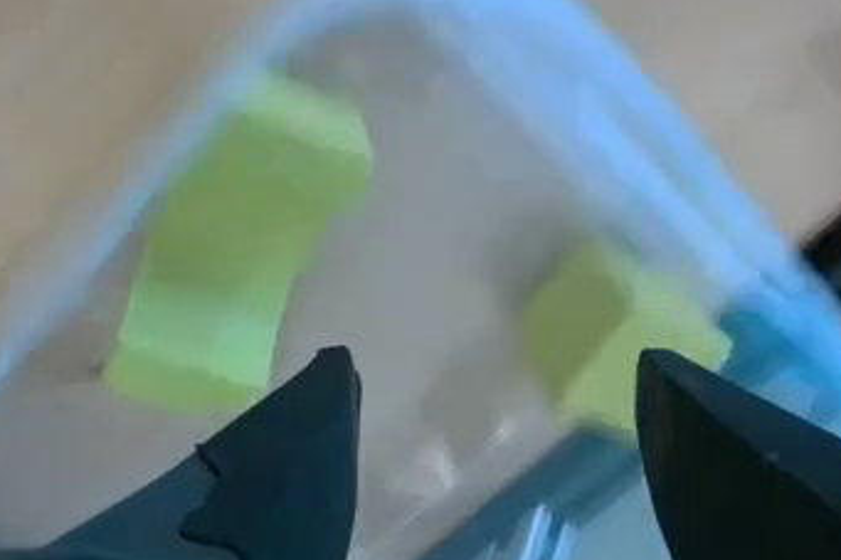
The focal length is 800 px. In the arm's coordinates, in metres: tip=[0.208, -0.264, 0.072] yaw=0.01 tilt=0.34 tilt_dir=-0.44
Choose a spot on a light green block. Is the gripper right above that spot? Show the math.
Light green block: at (588, 344)
Where the gripper would land: (360, 193)
Error right in the picture ≈ 0.054 m
Error up in the picture ≈ -0.045 m
Picture right, in the arm's axes = (cos(yaw), sin(yaw)) = (cos(0.01), sin(0.01)) = (1.000, 0.010)
Picture up, in the arm's axes = (-sin(yaw), cos(yaw)) = (-0.010, 1.000)
Move = error right · picture right + error up · picture up = 0.054 · (1.000, 0.010) + (-0.045) · (-0.010, 1.000) = (0.054, -0.044) m
Target = tip + move = (0.208, -0.264) + (0.054, -0.044) = (0.262, -0.308) m
Distance to move = √(0.054² + (-0.044)²) = 0.070 m
Lined up (within 0.02 m)? 0.070 ≥ 0.02, so no
